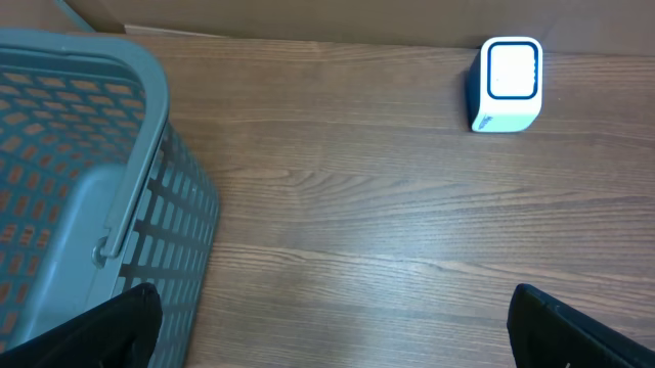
the grey plastic basket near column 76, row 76 relative offset (hand frame) (cm): 24.2 to the left; 2.8 up; 25.7 forward
